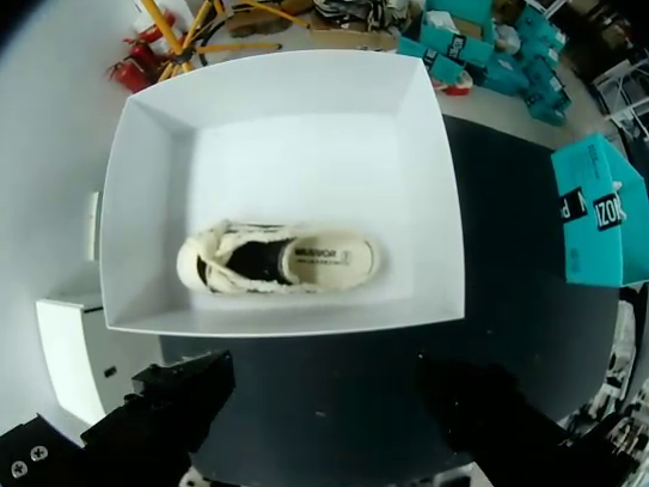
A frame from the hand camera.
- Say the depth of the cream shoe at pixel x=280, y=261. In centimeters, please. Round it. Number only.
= 26
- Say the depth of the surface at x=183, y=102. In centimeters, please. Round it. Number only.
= 27
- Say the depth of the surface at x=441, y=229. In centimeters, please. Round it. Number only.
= 24
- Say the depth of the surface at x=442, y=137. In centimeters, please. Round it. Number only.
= 22
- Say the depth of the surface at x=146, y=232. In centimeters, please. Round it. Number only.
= 29
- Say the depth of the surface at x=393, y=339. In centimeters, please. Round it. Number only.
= 33
